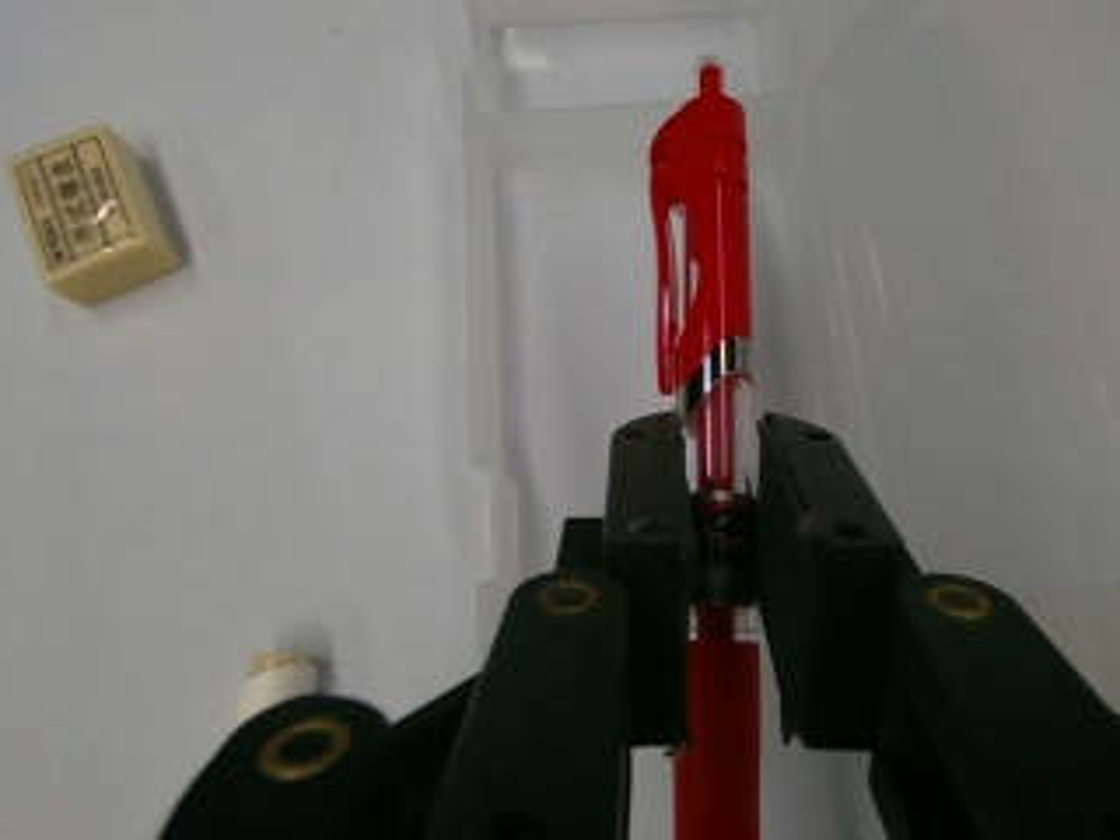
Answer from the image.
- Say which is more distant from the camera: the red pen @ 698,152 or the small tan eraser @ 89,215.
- The small tan eraser.
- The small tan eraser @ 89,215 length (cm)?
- 3.5 centimetres.
